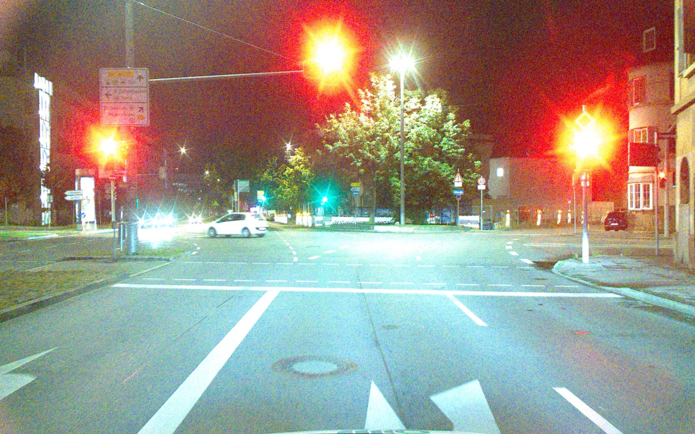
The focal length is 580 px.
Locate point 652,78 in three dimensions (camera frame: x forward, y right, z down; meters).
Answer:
(35.05, 17.92, -7.70)

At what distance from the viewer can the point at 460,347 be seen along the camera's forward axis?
266 inches

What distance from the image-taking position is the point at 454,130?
50053mm

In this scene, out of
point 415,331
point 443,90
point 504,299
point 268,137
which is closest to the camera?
point 415,331

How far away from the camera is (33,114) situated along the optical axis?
236 feet

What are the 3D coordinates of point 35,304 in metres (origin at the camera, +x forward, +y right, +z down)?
(8.82, -4.79, 1.31)

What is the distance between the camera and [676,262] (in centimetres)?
1572

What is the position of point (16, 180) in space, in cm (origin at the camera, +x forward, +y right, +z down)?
(6319, -3638, -341)

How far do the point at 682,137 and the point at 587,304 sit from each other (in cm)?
787

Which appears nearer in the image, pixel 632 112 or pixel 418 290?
pixel 418 290

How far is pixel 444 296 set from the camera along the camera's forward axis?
10873 mm

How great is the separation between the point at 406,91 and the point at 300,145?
80.9 feet

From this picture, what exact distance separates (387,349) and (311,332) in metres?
1.27

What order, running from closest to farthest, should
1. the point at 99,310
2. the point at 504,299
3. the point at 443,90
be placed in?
the point at 99,310 < the point at 504,299 < the point at 443,90

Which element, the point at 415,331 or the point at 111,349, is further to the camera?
the point at 415,331

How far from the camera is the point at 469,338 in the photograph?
23.7 ft

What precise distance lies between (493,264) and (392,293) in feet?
23.4

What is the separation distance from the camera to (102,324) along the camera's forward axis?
782 cm

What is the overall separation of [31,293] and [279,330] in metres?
4.86

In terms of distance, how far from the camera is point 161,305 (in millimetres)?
9498

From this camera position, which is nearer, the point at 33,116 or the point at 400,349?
the point at 400,349

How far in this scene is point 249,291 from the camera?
11249mm

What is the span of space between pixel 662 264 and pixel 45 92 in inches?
3133
